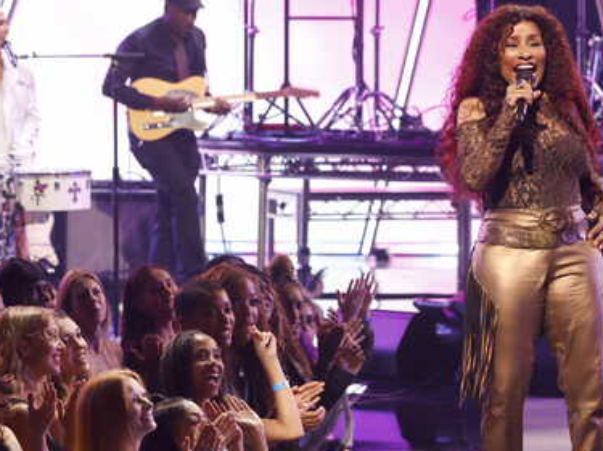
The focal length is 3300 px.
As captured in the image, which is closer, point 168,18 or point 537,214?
point 537,214

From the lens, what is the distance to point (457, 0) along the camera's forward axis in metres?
25.7

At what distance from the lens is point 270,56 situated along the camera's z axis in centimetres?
2583

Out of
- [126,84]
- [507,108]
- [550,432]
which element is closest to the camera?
[507,108]

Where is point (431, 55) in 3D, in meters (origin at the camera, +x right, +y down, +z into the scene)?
(1.02, -1.34, 25.85)

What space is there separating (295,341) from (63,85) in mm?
14519

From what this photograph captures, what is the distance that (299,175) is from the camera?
19.2 meters

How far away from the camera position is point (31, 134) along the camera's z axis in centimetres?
1783

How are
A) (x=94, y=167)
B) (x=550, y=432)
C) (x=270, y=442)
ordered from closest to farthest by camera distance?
1. (x=270, y=442)
2. (x=550, y=432)
3. (x=94, y=167)

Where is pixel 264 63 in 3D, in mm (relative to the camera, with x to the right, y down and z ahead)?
(-290, -1274, 25861)

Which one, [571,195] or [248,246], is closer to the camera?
[571,195]

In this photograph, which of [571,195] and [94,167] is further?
[94,167]

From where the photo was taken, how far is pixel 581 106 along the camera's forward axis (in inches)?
330

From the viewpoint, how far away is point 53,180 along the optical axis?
1683 centimetres

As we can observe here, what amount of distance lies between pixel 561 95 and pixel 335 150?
10.6 metres

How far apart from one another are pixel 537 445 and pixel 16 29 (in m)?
13.9

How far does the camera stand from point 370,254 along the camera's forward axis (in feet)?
83.3

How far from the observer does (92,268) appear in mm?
20359

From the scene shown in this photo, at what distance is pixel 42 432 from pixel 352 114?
1365 centimetres

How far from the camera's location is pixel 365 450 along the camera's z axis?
38.1ft

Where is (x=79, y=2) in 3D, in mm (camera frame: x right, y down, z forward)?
(-1698, -1710, 25202)

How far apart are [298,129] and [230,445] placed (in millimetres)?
11612

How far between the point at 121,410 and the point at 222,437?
0.25 metres
